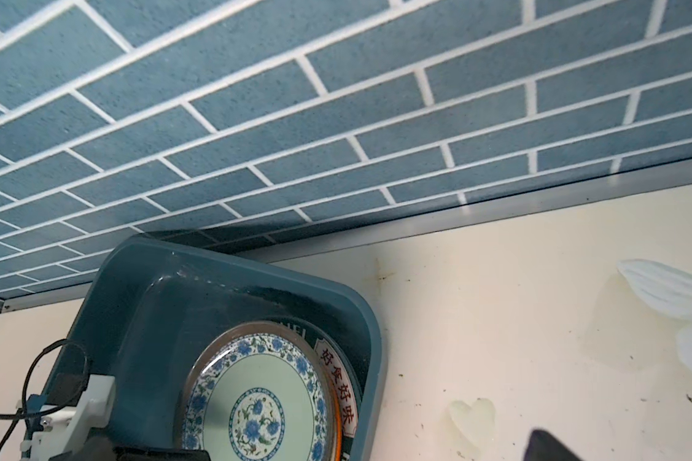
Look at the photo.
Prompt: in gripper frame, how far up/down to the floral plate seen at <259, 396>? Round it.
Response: The up/down move of the end effector in its own frame that lines it up with the floral plate seen at <259, 396> is 8 inches down.

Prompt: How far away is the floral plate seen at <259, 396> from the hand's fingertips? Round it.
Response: Around 11 inches to the floral plate seen at <259, 396>.

